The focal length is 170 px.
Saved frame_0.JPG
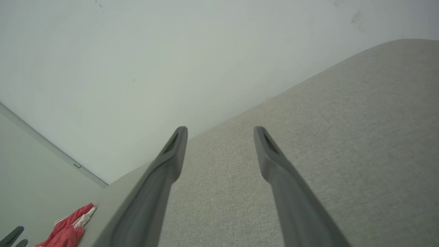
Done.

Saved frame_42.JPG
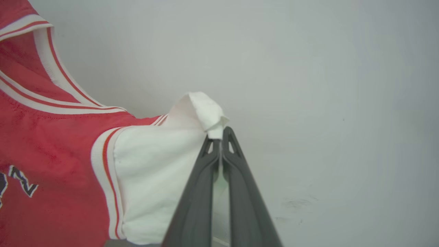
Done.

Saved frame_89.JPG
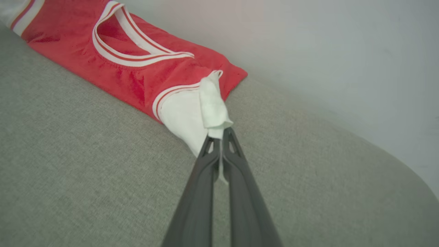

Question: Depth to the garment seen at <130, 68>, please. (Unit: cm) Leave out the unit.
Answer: 23.0

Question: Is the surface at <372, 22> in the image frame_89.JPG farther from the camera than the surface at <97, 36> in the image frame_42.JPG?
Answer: No.

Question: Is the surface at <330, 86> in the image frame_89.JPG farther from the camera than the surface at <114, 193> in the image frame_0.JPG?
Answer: No.

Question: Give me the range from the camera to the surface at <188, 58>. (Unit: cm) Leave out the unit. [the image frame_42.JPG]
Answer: 33.2

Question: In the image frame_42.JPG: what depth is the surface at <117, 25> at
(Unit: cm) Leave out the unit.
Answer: 32.1

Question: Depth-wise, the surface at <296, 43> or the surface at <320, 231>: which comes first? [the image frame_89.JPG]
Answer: surface at <320, 231>

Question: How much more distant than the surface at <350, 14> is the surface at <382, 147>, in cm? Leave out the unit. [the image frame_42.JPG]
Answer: 9.9

